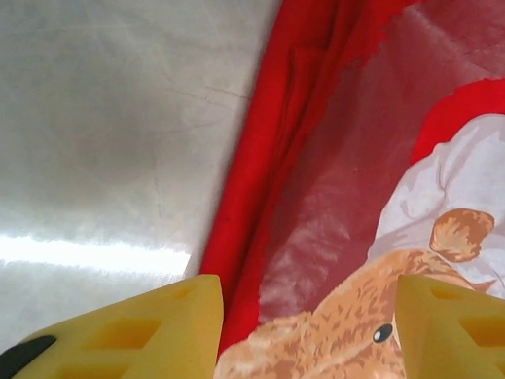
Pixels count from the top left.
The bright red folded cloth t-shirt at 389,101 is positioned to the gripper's right.
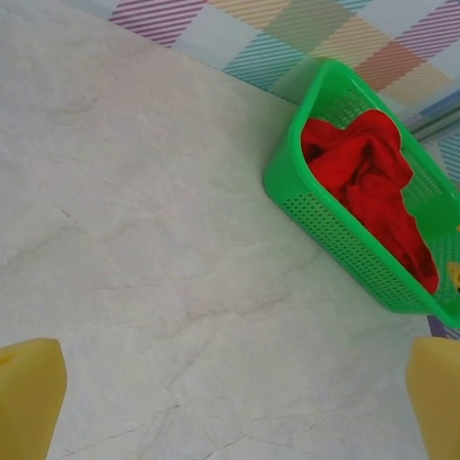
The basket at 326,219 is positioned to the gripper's right.
